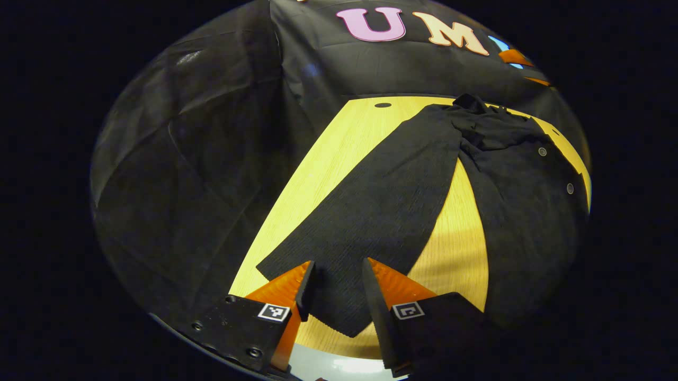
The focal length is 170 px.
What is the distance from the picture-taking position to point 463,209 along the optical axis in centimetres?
14.3

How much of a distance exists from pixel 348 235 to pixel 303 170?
0.493 feet

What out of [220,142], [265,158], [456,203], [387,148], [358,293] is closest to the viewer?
[358,293]

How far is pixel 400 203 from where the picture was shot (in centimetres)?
16.8

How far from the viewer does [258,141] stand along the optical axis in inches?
18.30

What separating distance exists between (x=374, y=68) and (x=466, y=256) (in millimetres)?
793

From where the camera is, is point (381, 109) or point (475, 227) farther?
point (381, 109)

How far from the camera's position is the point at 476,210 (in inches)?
5.38

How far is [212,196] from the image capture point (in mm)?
316

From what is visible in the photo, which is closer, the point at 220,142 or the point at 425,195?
the point at 425,195

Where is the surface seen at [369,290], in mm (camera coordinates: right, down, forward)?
(20, 72, 90)

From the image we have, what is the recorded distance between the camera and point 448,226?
0.14 meters

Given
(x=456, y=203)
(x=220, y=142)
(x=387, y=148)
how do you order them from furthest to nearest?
(x=220, y=142)
(x=387, y=148)
(x=456, y=203)

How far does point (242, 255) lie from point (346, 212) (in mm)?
379

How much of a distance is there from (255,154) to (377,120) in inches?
14.37

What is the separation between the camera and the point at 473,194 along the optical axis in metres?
0.15

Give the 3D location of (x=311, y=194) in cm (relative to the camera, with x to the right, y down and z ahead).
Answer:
(-3.5, 0.3, 21.1)

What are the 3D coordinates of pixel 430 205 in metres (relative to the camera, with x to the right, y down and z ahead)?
(0.097, 0.016, 0.158)

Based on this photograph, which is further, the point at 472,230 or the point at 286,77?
the point at 286,77

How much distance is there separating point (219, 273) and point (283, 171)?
450 millimetres

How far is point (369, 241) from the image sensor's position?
14.5cm

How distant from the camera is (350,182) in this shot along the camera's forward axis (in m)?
0.21

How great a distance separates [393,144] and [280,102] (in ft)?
1.95
